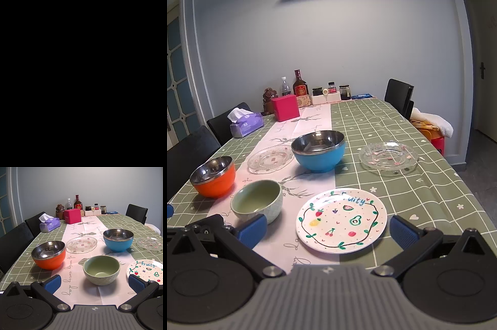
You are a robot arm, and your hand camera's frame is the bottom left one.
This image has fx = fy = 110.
The breadth of the blue bowl at (117, 240) is about 11 cm.
Measured in 3D, the distance from the purple tissue box at (49, 223) to the blue bowl at (117, 240) is 59 cm.
Comparing how far the pink box at (72, 215) and the green bowl at (101, 269) are from the camera, the nearer is the green bowl.
